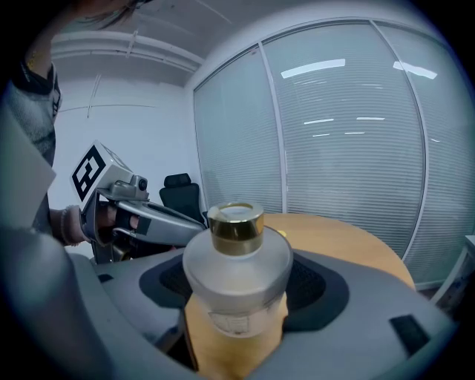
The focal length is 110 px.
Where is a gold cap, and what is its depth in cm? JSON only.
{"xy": [236, 226], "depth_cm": 6.0}
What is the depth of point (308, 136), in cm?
66.1
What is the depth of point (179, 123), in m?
1.392
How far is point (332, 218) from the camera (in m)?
0.661
